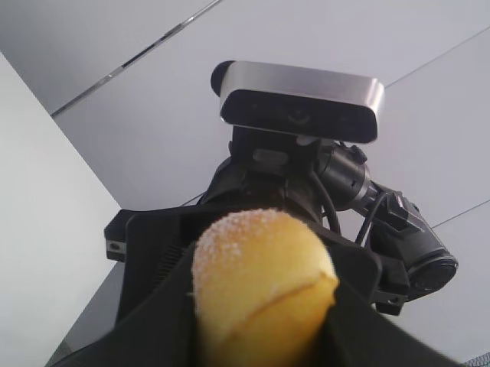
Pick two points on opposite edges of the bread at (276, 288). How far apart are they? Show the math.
Real size ≈ 3.3 cm
Edge pixels: (194, 288), (335, 288)
Size in pixels = 335 - 194 = 141 px
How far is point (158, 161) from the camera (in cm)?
100.1
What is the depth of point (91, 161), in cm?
100.2
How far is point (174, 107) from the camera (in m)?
0.943
